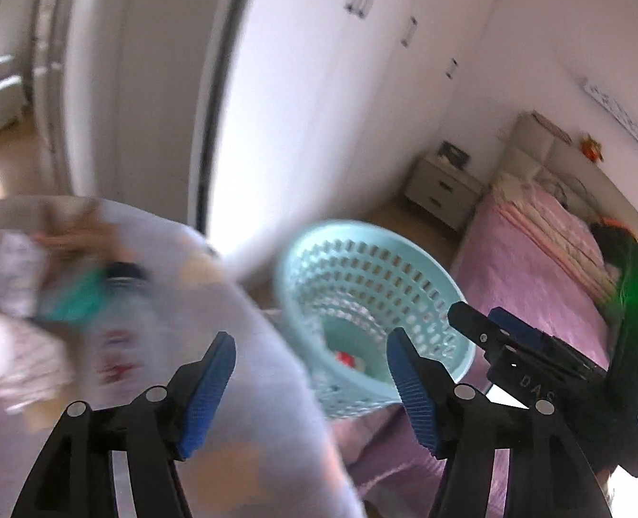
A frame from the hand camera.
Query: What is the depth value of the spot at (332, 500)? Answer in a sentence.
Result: Along the camera's viewing axis, the spot at (332, 500) is 14.3 cm out.
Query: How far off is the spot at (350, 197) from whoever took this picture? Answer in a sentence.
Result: Relative to the camera, the spot at (350, 197) sits at a depth of 140.9 cm.
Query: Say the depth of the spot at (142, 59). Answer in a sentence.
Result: Measured from the camera, the spot at (142, 59) is 52.6 cm away.
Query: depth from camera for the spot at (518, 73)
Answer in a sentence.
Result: The camera sees the spot at (518, 73) at a depth of 139.5 cm.
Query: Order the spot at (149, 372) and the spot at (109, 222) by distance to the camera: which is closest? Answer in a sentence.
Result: Comparing the spot at (149, 372) with the spot at (109, 222), the nearer to the camera is the spot at (149, 372).
